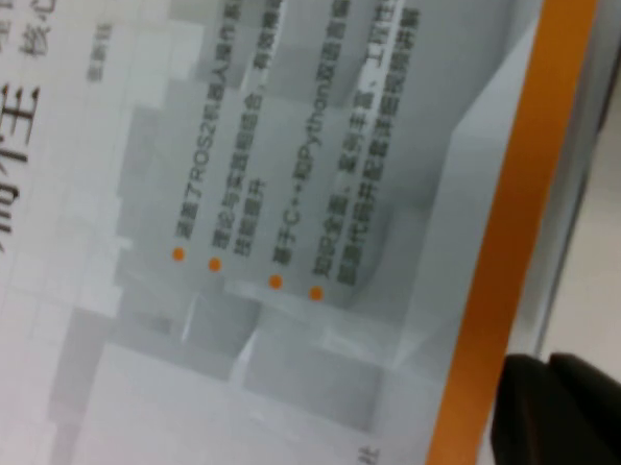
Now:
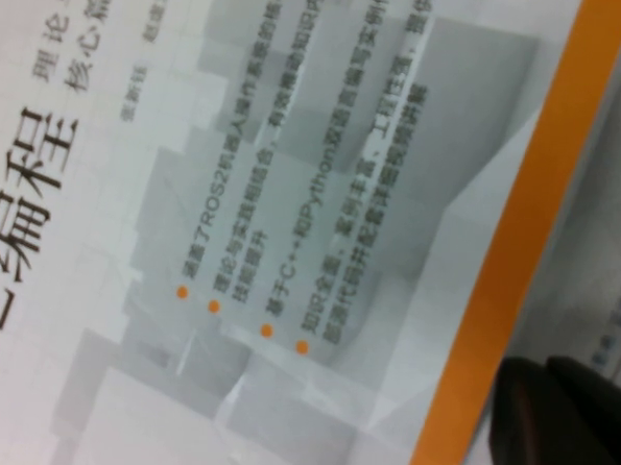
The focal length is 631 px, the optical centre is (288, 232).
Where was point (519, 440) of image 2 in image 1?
on the gripper
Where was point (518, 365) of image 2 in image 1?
on the gripper
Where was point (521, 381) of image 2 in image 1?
on the gripper
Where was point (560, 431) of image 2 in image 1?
on the gripper
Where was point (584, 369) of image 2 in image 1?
on the gripper
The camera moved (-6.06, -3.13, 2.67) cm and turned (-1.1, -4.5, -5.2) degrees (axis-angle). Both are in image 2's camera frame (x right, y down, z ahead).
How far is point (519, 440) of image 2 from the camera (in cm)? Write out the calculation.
In image 1: it moves with the camera, so can't triangulate
Depth ≈ 9.9 cm
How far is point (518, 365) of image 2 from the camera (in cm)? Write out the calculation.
In image 1: it moves with the camera, so can't triangulate
Depth ≈ 10.9 cm
